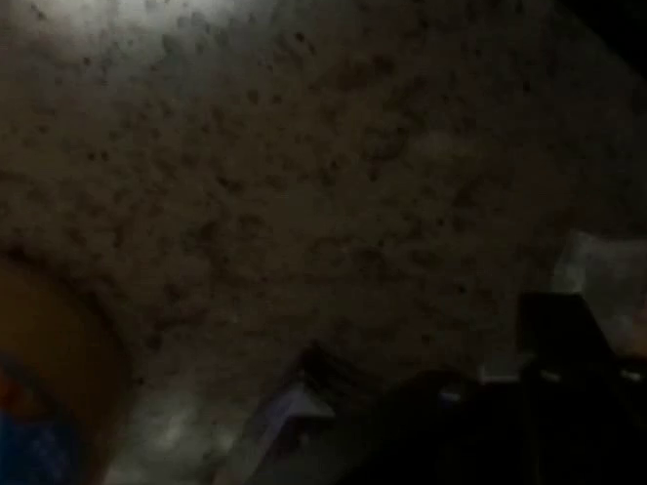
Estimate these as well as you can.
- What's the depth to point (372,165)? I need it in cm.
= 21.2
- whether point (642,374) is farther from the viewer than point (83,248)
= nope
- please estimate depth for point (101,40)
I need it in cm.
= 20.5
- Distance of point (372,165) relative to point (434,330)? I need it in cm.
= 6.2
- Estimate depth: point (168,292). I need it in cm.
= 24.1
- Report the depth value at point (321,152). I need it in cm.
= 21.2
